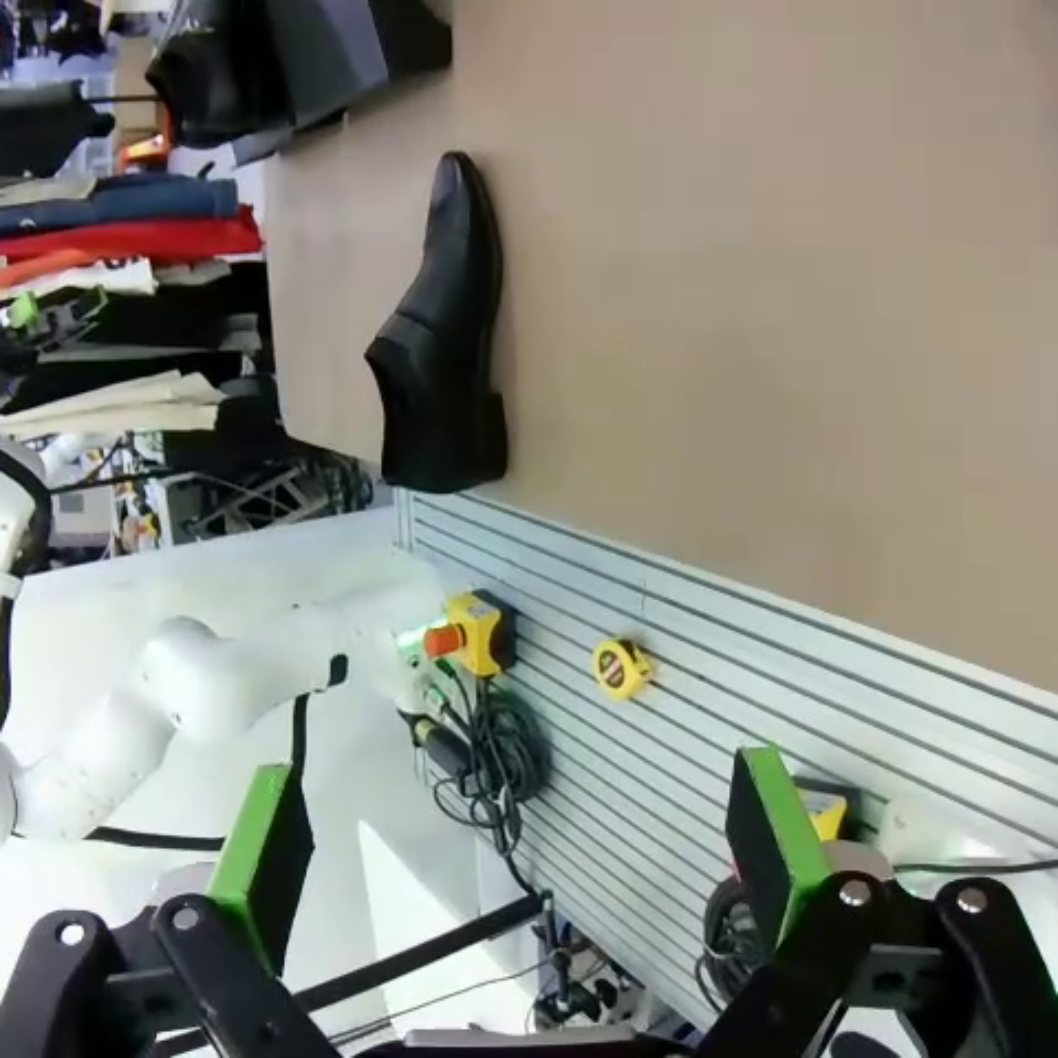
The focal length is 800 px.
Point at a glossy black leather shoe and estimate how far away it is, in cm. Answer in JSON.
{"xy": [428, 358], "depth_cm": 58.2}
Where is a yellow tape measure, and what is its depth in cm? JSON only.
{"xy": [620, 666], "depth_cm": 77.0}
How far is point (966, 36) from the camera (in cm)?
26.7
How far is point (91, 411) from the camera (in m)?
1.757
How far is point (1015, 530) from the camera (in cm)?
31.4
